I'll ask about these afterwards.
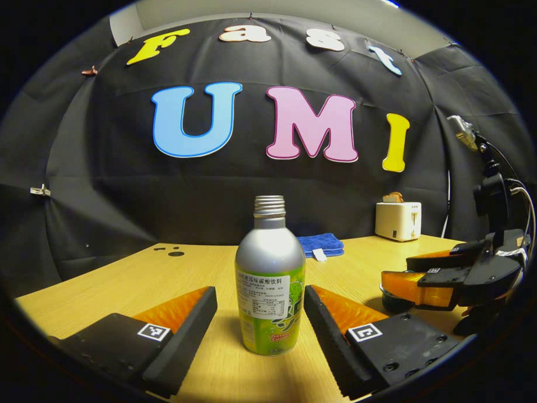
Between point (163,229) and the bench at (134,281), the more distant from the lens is point (163,229).
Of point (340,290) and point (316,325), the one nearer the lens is point (316,325).
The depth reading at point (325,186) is 65.4 centimeters.
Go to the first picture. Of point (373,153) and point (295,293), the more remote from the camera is point (373,153).
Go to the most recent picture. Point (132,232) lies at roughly 58.5 centimeters from the camera.
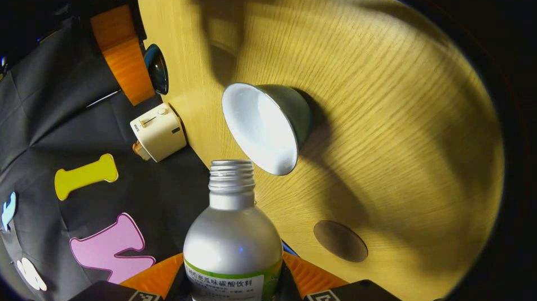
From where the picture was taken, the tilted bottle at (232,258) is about 7.6 centimeters away.
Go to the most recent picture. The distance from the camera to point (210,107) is 33.0 centimeters.
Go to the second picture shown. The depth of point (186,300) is 6.8 centimeters.
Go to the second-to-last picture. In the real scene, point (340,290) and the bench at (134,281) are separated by 43.4 centimeters, point to point.
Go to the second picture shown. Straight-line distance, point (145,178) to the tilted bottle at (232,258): 62.1 centimeters.
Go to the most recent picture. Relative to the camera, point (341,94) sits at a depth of 12.2 centimeters.
